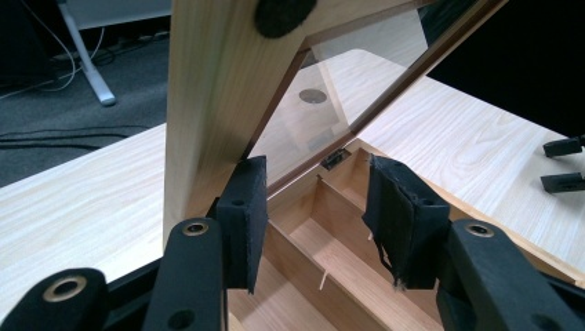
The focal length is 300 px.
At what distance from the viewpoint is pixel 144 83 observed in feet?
5.84

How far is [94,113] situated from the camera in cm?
153.4

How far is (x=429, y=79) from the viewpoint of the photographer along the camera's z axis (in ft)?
2.05

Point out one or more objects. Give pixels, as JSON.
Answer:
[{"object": "lid", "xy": [213, 104]}]

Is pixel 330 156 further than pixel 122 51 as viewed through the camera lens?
No

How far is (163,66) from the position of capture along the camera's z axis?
1947 millimetres

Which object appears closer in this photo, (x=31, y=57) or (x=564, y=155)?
(x=564, y=155)

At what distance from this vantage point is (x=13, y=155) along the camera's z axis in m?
1.29

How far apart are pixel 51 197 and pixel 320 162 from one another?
0.31 meters

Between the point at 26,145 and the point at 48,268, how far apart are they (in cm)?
143.6

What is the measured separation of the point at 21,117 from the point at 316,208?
180.9 cm

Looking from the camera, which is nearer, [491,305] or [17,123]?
[491,305]

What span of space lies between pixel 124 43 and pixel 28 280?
2.33 meters

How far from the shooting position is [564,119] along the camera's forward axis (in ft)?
2.67

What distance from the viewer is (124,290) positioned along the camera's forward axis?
63 millimetres

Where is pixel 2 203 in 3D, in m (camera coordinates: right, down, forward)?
(-0.326, 0.042, 0.334)

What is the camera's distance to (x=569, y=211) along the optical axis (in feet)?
1.26

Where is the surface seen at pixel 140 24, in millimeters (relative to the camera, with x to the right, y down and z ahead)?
(-1134, -1053, 2208)
